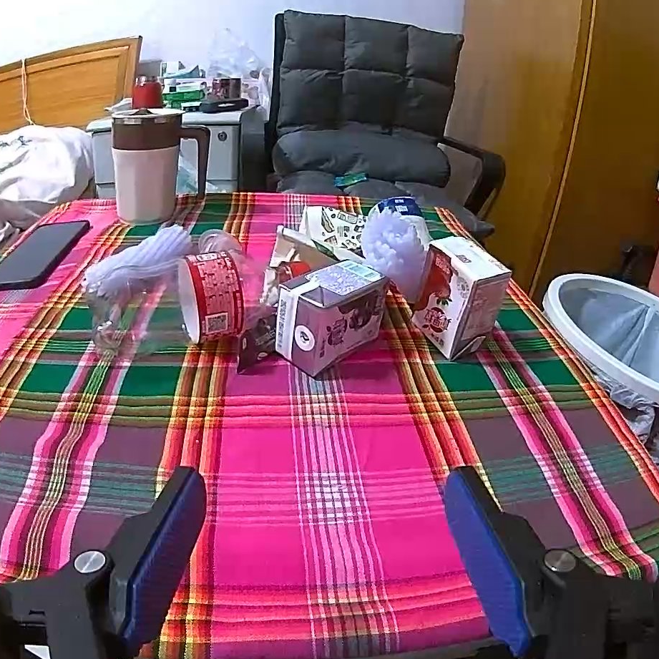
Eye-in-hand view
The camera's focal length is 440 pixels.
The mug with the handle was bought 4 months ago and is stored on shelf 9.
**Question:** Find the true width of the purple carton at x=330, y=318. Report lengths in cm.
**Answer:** 8.3 centimetres.

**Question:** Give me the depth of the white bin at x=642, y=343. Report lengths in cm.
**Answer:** 45.4 centimetres.

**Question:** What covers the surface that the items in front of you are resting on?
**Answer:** They are resting on a brightly coloured plaid cloth with a lot of pink in it.

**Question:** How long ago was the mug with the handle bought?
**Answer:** It was bought 4 months ago.

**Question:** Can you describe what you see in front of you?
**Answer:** A table in a room holds a cluster of small boxes, paper tubs and clear plastic items, with a mug and a phone further to the left. Behind it are a padded chair, part of a bed and a cabinet with clutter on top. A bin stands to the right of the table, and two gripper fingers show at the bottom of the view.

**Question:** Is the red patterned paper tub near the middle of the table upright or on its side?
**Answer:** It is lying on its side.

